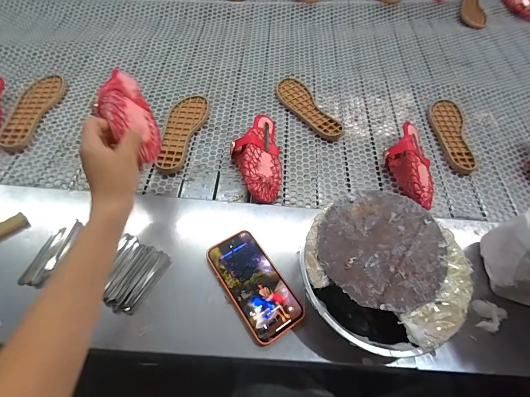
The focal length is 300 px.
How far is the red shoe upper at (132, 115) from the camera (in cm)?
45.5
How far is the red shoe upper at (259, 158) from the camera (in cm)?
60.0
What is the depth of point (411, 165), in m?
0.59
